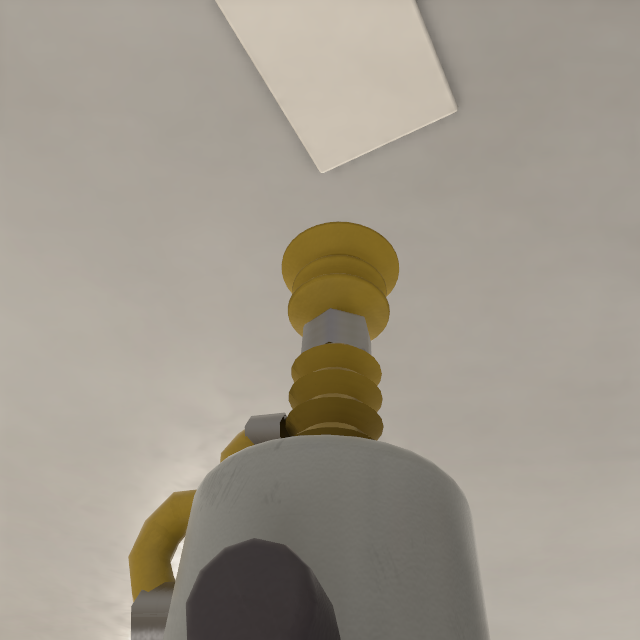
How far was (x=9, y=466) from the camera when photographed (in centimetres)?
43.2

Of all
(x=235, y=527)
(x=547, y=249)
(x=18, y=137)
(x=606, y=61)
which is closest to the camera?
(x=235, y=527)

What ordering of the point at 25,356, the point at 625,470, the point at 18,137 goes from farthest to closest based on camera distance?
the point at 625,470 → the point at 25,356 → the point at 18,137

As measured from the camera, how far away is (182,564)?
7.2 centimetres

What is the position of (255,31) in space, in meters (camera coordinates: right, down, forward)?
(-0.023, -0.101, 0.205)

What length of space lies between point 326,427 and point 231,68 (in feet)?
0.569

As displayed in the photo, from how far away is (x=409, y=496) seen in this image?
2.69 inches

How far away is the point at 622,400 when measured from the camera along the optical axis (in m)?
0.344

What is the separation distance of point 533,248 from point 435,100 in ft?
0.292

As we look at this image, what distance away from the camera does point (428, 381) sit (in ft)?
1.115

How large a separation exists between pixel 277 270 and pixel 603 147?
5.91 inches

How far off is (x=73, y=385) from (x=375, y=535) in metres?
0.335

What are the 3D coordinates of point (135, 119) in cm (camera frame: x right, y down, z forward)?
(-7.4, -8.0, 23.3)

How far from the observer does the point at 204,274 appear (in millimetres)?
290

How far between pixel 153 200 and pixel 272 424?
0.629 feet

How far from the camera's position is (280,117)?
23.0 cm

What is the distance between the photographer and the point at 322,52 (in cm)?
20.9

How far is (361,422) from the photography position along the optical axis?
9.2cm

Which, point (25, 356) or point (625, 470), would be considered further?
point (625, 470)

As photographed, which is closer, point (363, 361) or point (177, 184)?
point (363, 361)

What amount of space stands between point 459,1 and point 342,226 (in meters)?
0.129

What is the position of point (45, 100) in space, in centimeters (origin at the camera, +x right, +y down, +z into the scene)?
(-10.8, -8.6, 22.9)

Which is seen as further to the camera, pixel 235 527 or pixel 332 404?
pixel 332 404
